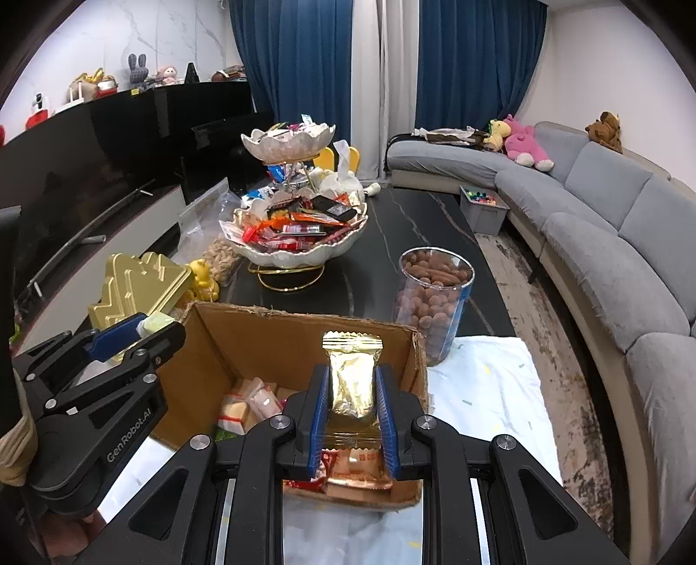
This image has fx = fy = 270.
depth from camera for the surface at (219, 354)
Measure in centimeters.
30.1 centimeters.
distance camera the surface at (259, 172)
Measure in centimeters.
197.8 centimeters.
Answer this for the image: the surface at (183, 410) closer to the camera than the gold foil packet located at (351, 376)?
No.
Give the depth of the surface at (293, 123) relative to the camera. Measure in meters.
2.034 meters.
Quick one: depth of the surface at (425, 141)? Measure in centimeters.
167.3 centimeters.
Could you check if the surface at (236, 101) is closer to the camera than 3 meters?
Yes.
